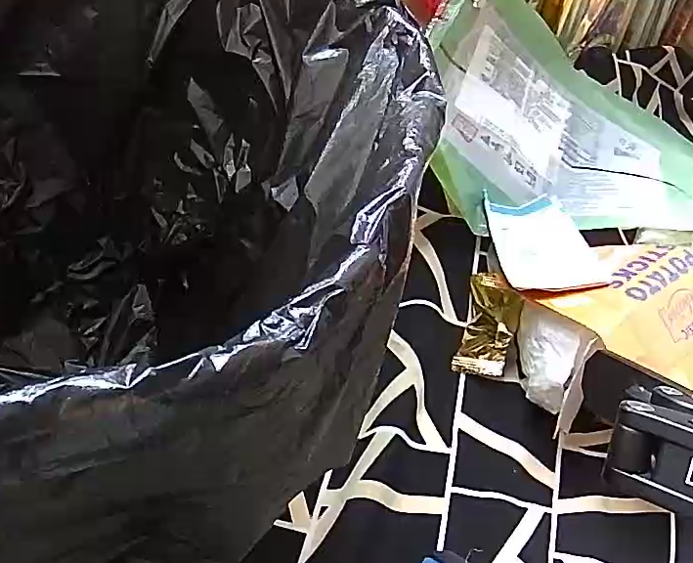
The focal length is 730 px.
### Need to know if the point at (402, 6) is further from the camera than the point at (392, 562).
1. Yes 2. No
2. No

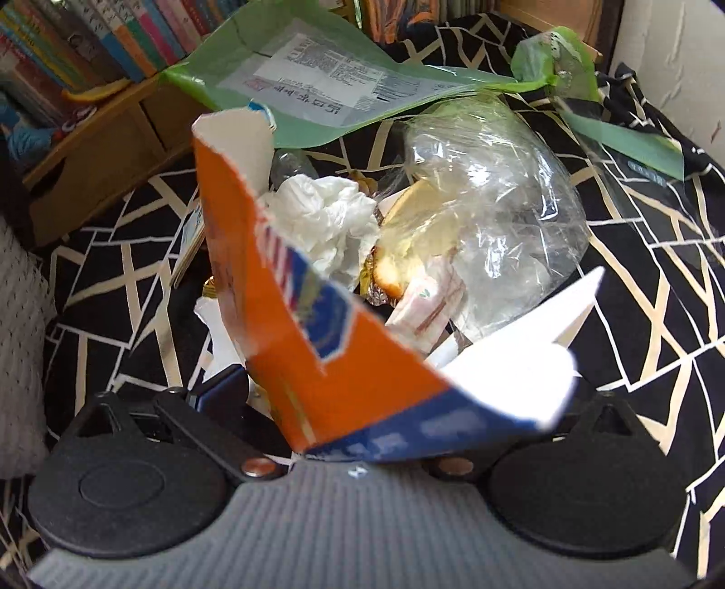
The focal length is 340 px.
### Need to know if the point at (422, 4) is further from the camera than the point at (342, 165).
1. Yes 2. No
1. Yes

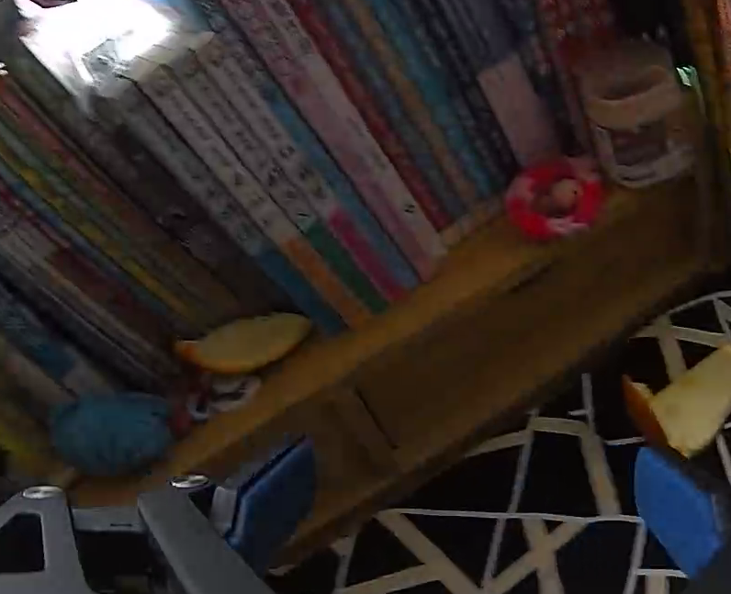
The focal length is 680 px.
### Need to know if the point at (715, 234) is further from the camera than the point at (285, 184).
1. No 2. Yes
2. Yes

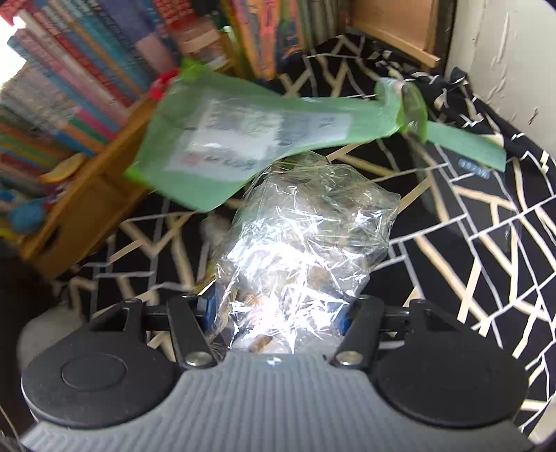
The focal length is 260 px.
### Need to know if the point at (104, 406) is further from the camera than the point at (94, 239).
1. Yes 2. No
2. No

